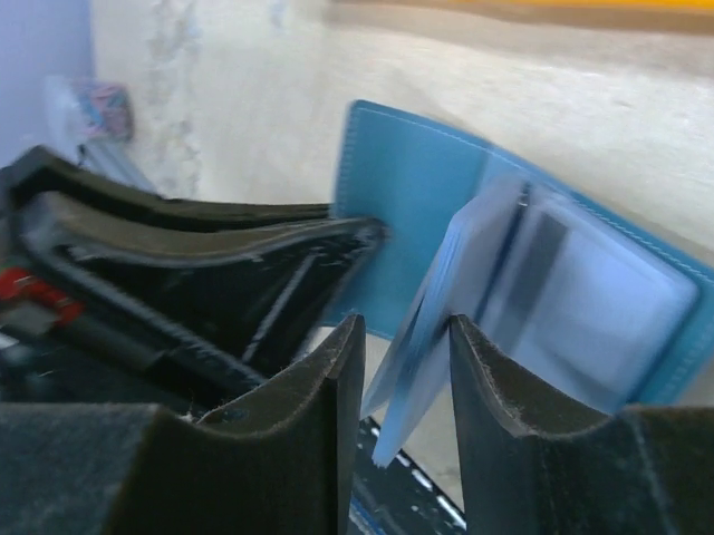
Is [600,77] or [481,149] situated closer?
[600,77]

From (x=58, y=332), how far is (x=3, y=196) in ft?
0.14

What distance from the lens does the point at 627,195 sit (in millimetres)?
143

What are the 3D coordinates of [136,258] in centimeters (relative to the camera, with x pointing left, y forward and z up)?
(5.8, 13.6, 0.2)

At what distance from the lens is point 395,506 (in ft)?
0.87

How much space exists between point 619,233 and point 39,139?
2.087 feet

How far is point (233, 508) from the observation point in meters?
0.05

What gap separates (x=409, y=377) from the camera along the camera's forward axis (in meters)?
0.13

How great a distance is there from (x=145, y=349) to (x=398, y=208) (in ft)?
0.33

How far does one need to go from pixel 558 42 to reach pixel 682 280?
0.09m

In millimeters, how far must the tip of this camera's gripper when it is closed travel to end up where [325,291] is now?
55

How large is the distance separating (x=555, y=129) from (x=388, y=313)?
0.10 m

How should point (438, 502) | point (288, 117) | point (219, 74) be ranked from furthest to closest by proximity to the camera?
point (219, 74), point (288, 117), point (438, 502)

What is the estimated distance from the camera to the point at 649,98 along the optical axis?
0.13 metres

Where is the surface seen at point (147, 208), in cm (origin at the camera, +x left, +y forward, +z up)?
(6.9, 17.0, 1.9)

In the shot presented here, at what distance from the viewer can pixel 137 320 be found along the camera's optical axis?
0.474 ft

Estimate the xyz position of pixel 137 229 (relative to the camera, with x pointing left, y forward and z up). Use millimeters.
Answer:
(64, 151, 11)

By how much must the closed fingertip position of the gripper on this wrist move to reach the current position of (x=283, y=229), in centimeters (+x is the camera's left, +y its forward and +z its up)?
(4.1, 3.0, 3.1)

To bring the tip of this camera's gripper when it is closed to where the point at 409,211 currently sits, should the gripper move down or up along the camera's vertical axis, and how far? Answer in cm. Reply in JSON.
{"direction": "up", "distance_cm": 4.0}

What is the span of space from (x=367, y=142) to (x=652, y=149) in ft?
0.33

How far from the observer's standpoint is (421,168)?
7.32 inches

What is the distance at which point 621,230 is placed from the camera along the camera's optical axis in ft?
0.46

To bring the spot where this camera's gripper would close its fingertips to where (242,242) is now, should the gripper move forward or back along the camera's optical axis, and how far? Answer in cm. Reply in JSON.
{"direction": "forward", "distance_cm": 1.9}

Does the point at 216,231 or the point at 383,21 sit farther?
the point at 383,21

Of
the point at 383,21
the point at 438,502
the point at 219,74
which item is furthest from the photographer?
the point at 219,74

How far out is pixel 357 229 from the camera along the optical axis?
18.9 cm

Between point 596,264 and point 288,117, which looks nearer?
point 596,264
